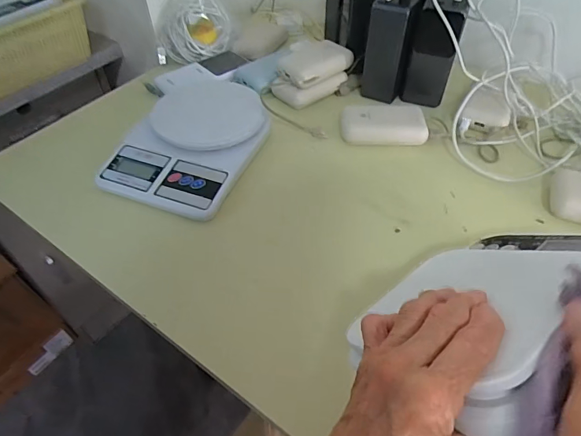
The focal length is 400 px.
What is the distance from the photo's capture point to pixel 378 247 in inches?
16.13

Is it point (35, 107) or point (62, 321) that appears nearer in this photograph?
point (35, 107)

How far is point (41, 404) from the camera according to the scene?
3.452 ft

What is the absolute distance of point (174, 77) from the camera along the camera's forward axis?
602 mm

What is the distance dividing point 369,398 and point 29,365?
116.9cm

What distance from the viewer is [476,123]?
52.4 cm

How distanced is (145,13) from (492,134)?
536 mm

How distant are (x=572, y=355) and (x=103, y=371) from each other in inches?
44.48

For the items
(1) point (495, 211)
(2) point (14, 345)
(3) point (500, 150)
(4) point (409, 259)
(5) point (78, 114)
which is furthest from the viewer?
(2) point (14, 345)

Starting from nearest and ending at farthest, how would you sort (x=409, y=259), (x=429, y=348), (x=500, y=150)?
1. (x=429, y=348)
2. (x=409, y=259)
3. (x=500, y=150)

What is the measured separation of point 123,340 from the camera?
1114mm

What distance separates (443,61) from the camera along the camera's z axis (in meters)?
0.525

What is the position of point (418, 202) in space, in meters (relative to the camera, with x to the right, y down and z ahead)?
(0.139, -0.017, 0.448)

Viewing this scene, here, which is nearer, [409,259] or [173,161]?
[409,259]

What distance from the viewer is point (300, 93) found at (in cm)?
55.8

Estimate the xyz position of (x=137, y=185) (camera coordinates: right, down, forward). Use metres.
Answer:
(-0.173, -0.036, 0.453)

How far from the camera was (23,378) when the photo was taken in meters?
1.060

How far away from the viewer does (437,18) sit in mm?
492

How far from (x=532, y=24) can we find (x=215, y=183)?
1.631 feet

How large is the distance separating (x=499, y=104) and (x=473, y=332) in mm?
400

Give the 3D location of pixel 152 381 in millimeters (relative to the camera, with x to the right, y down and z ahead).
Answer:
(-369, 438, 1070)

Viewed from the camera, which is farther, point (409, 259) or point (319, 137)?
point (319, 137)

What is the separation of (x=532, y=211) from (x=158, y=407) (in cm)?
99.2
